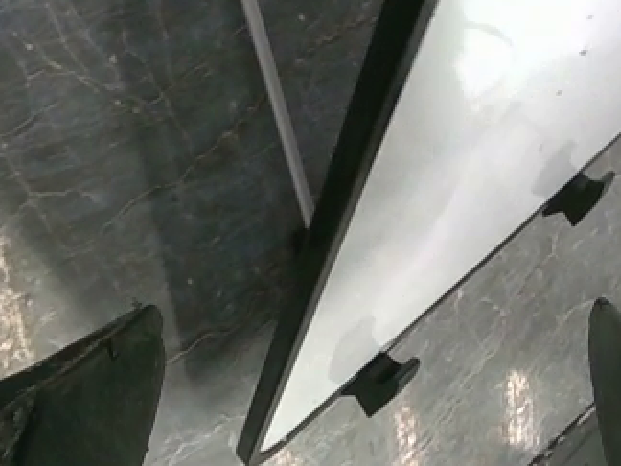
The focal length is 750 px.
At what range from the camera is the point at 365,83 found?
107mm

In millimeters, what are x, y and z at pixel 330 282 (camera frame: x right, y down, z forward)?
(4, 10, 150)

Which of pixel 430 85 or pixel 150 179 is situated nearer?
pixel 430 85

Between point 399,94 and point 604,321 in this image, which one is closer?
point 399,94

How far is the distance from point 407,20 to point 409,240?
87 mm

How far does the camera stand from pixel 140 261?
0.724 feet

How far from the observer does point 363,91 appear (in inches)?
4.25

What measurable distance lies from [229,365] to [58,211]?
0.078m

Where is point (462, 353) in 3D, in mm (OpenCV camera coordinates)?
(71, 56, 344)

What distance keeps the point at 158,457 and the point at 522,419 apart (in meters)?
0.226

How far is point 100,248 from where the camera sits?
21.2 cm

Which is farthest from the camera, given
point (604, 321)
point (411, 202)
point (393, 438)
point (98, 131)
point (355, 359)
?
point (393, 438)

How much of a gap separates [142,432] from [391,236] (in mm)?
63

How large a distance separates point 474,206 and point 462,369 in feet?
0.516

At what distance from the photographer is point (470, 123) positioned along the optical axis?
14.7 centimetres

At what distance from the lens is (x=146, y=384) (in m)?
0.142

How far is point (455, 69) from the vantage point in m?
0.118

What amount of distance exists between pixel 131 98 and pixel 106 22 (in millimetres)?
21

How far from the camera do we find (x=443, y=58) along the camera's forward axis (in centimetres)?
11.1

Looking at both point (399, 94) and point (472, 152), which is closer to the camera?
point (399, 94)

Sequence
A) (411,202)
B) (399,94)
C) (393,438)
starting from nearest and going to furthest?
(399,94)
(411,202)
(393,438)

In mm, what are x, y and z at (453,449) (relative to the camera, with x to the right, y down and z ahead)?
(68, 102, 350)

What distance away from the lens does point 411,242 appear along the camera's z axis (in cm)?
18.0
